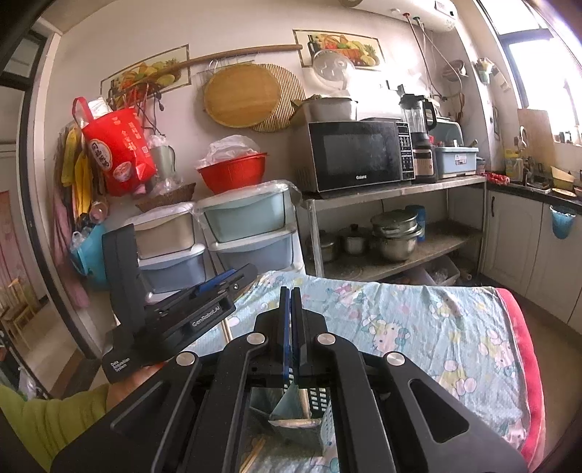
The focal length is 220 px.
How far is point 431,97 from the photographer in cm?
108.6

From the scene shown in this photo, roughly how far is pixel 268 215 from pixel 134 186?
0.647m

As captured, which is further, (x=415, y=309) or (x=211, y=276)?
(x=211, y=276)

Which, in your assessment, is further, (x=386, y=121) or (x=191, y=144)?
(x=191, y=144)

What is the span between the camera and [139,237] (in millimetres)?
723

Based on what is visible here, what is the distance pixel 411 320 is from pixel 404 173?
64.8 centimetres

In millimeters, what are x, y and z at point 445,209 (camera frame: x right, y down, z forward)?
(1131, -217, 1324)

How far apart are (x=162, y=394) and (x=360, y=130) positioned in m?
0.883

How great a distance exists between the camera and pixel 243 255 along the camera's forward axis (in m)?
0.801

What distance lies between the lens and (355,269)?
95.9 cm

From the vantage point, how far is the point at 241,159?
28.55 inches

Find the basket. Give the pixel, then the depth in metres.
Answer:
[320, 400], 0.249 metres

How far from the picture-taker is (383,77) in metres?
1.013

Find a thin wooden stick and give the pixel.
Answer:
(302, 400)

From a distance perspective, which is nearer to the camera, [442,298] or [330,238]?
[442,298]

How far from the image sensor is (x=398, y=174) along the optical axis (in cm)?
81.8

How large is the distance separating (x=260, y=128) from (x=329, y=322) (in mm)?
903

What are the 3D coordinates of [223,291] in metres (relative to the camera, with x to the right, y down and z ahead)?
(-0.050, 0.040, 0.161)

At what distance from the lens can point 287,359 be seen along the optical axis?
75 millimetres
